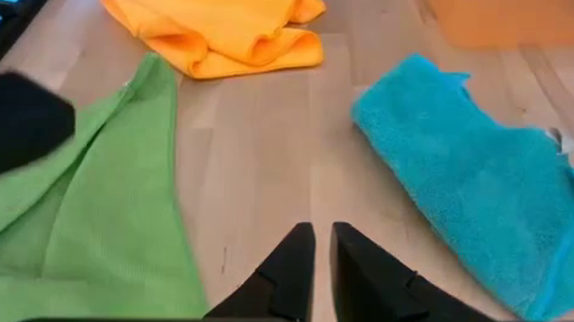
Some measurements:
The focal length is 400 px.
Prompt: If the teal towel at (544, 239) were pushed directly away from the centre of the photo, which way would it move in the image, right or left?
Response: Right.

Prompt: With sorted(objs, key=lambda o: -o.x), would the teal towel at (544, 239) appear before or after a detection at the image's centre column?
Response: Before.

